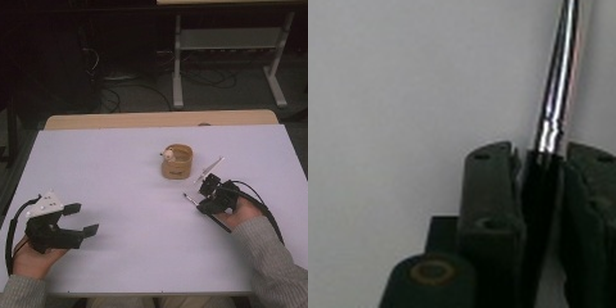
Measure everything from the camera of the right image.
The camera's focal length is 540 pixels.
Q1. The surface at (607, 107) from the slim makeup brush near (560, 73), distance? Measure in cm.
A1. 1.2 centimetres.

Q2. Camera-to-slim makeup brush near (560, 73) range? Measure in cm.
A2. 11.0 centimetres.

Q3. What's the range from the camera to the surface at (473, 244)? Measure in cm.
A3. 7.1 centimetres.

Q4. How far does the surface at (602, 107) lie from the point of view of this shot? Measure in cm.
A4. 10.9 centimetres.

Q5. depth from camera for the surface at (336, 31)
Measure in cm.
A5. 11.5 centimetres.

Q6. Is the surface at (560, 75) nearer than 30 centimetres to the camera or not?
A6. Yes.

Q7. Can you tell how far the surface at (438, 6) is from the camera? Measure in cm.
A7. 11.4 centimetres.

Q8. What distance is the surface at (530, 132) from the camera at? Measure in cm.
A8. 10.7 centimetres.

